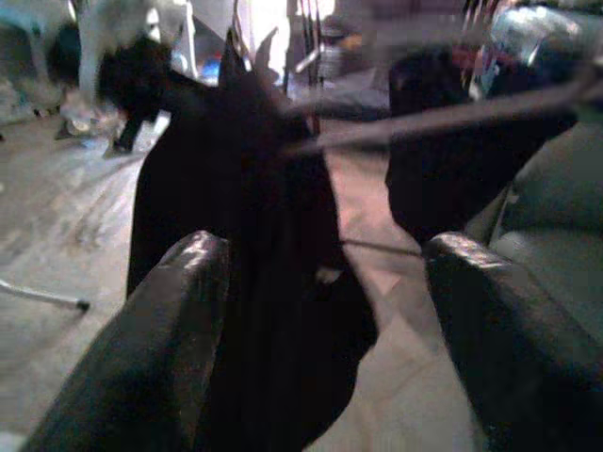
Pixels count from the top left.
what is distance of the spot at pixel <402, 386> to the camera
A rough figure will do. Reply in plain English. The camera's distance to the spot at pixel <402, 386> comes out to 34 in.
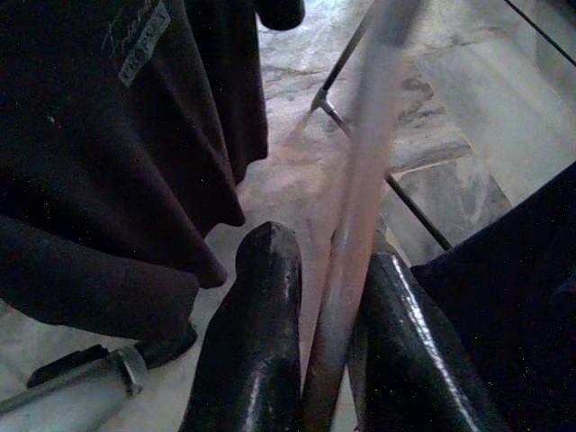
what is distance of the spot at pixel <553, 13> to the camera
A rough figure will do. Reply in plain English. The camera's distance to the spot at pixel <553, 13> comes out to 35 in.
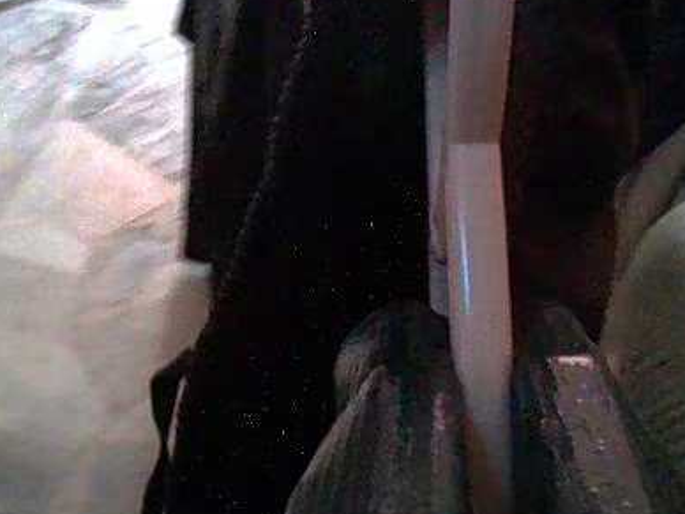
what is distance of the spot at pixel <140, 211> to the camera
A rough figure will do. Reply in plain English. The camera's distance to the spot at pixel <140, 211> comes out to 46 in.
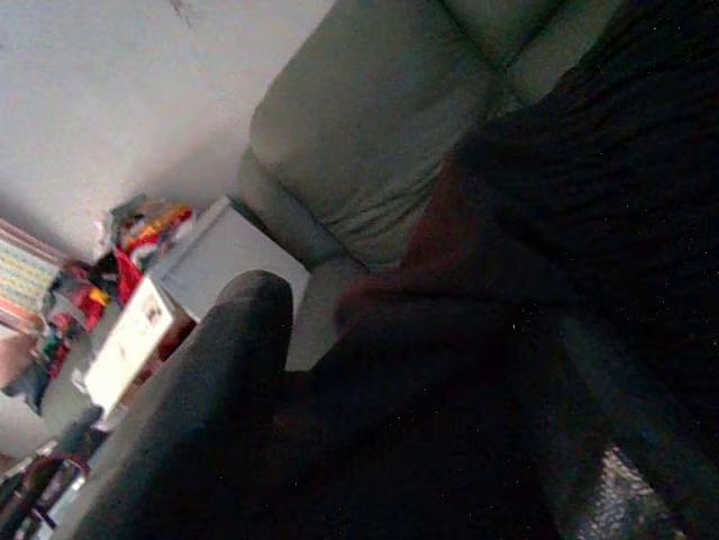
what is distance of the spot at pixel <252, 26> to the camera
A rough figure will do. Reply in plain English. The camera's distance to the spot at pixel <252, 26> comes out to 36 in.
